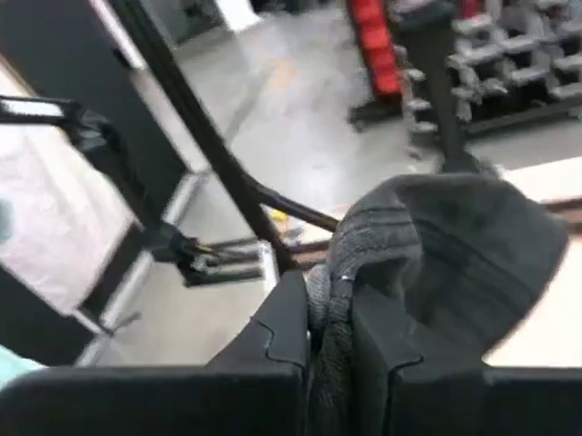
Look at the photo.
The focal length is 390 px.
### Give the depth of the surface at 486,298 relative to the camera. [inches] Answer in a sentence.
In this image, the depth of the surface at 486,298 is roughly 5.2 inches.

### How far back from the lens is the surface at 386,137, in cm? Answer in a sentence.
The surface at 386,137 appears at a camera distance of 270.1 centimeters.

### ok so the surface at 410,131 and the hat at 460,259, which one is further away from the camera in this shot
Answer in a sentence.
Checking the surface at 410,131 against the hat at 460,259, the farther from the camera turns out to be the surface at 410,131.

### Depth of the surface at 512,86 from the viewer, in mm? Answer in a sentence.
The range from the camera to the surface at 512,86 is 2282 millimeters.

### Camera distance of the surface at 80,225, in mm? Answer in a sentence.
Measured from the camera, the surface at 80,225 is 2427 millimeters away.

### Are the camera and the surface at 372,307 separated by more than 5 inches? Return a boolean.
false

